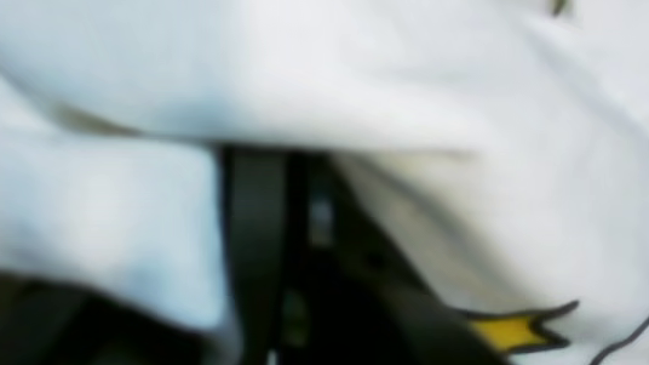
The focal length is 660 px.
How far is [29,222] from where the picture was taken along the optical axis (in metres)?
0.081

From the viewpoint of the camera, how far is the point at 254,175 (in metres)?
0.095

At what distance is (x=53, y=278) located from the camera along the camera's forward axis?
83 mm

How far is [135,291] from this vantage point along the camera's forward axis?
3.31 inches

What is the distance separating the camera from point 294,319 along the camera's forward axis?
3.89 inches
